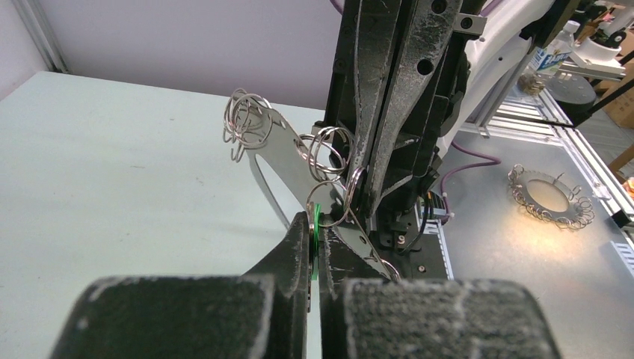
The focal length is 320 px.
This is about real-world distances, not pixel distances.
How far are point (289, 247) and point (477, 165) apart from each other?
69.4cm

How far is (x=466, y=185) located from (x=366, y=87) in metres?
0.567

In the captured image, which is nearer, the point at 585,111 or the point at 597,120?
the point at 585,111

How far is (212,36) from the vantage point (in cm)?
69.8

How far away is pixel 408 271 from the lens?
495 millimetres

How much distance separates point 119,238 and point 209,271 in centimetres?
14.6

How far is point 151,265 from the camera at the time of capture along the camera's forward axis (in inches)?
17.79

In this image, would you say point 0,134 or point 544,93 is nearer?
point 0,134

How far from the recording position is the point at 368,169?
0.137 m

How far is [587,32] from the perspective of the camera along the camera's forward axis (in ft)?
3.419

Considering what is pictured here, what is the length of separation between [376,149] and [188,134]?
1.901ft

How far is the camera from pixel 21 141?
0.565 meters

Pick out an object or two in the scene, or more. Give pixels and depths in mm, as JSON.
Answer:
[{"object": "green-headed key", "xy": [315, 238], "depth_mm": 113}]

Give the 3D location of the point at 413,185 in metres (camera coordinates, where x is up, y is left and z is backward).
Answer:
(-0.008, -0.142, -0.487)

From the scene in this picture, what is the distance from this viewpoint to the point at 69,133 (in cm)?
59.3

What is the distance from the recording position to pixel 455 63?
0.621 feet

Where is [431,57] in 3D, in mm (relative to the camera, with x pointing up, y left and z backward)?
(60, -55, -157)

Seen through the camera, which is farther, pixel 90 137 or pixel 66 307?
pixel 90 137
